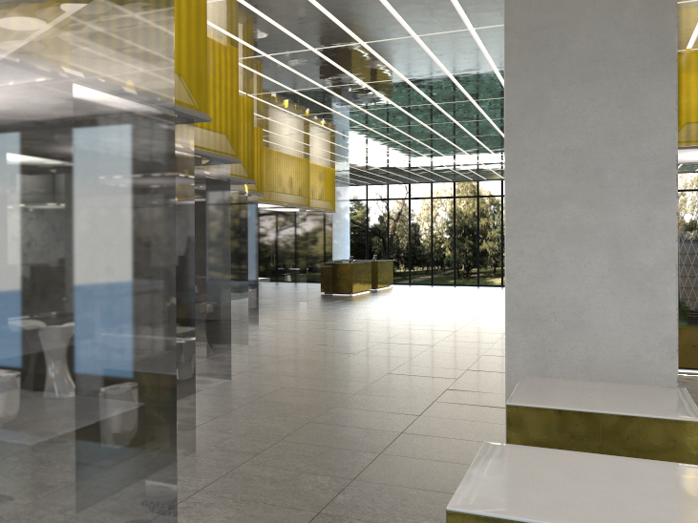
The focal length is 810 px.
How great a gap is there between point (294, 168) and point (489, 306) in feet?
29.5

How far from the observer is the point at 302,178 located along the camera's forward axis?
33.6 meters

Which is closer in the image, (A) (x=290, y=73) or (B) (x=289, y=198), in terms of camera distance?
(A) (x=290, y=73)

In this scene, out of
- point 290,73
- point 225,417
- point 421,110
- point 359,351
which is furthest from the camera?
point 421,110

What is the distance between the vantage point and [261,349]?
1887 centimetres

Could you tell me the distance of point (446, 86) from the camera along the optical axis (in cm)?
1938

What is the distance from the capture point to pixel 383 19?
1329cm

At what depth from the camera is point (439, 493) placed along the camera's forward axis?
8500 millimetres

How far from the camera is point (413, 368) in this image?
16.8 meters

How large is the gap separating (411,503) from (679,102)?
11677 millimetres

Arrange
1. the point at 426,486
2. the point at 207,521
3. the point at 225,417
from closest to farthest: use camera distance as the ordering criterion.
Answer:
1. the point at 207,521
2. the point at 426,486
3. the point at 225,417

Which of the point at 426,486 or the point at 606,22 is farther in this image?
the point at 606,22

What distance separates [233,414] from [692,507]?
7778mm

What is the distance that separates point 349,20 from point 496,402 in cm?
627

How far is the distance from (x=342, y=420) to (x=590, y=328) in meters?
3.42

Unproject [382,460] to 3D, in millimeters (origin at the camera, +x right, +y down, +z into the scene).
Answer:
(321, 2220, 9625)

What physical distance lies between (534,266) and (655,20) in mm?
2821

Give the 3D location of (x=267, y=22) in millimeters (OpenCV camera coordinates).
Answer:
(-1231, -3750, 12919)

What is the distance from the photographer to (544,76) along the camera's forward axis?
10.0 meters

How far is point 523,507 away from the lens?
4.34 metres

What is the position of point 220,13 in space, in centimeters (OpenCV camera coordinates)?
(-187, -374, 1222)

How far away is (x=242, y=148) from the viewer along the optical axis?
62.1ft

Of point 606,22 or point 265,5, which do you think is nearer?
point 606,22
